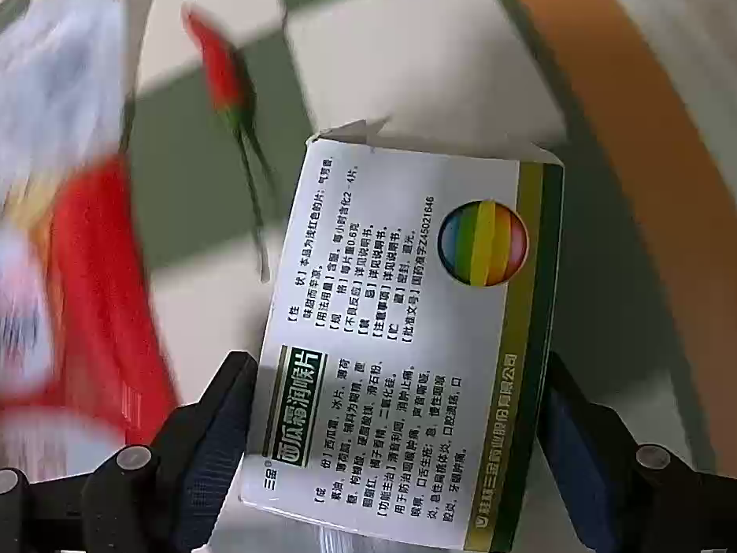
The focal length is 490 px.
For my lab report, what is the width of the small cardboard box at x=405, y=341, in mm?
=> My estimate is 63 millimeters.
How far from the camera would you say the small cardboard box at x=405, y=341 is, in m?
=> The small cardboard box at x=405, y=341 sits about 0.104 meters away.
